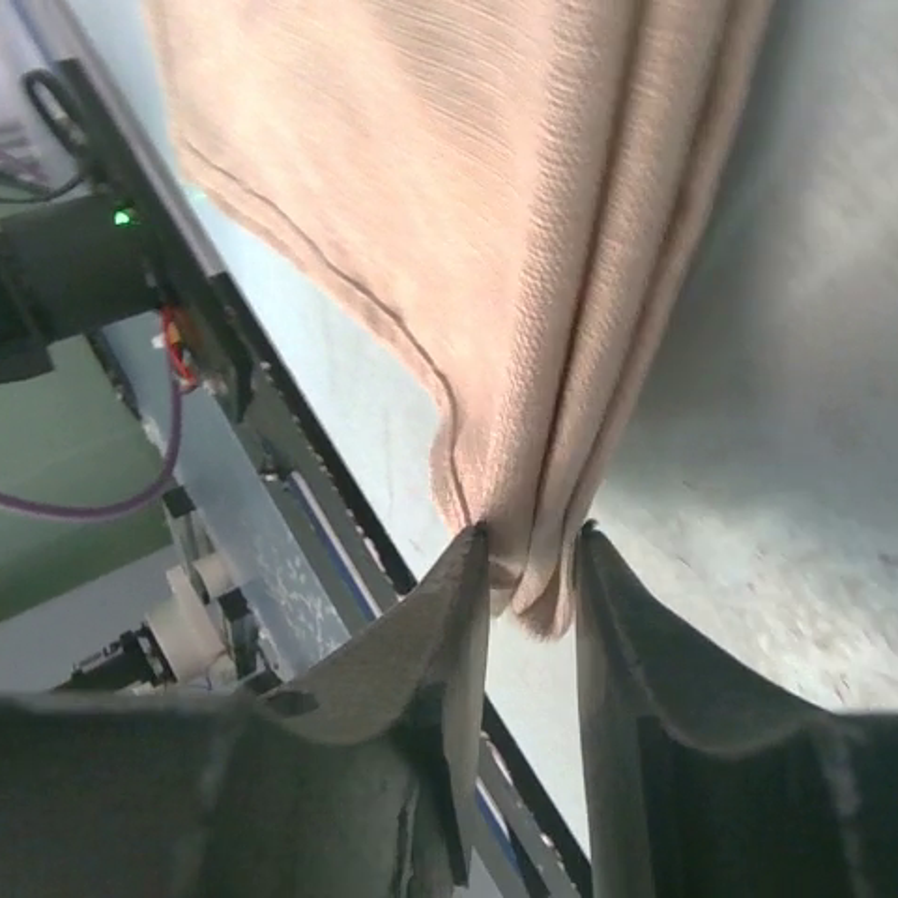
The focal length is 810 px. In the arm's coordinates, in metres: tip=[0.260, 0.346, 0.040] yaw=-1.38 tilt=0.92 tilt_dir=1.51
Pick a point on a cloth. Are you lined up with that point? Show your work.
Cloth: at (464, 148)
Where the gripper would land if lowered vertically: (531, 540)
Offset right in the picture ≈ -0.049 m
Offset up in the picture ≈ 0.054 m
Picture right, in the arm's axes = (cos(yaw), sin(yaw)) = (cos(-1.38), sin(-1.38)) = (0.190, -0.982)
Picture up, in the arm's axes = (-sin(yaw), cos(yaw)) = (0.982, 0.190)
Move = offset right · picture right + offset up · picture up = -0.049 · (0.190, -0.982) + 0.054 · (0.982, 0.190) = (0.044, 0.058) m
Goal = tip + move = (0.260, 0.346) + (0.044, 0.058) = (0.304, 0.404) m
Length of the move = √(0.044² + 0.058²) = 0.073 m
Lined up (within 0.02 m)? 0.073 ≥ 0.02, so no
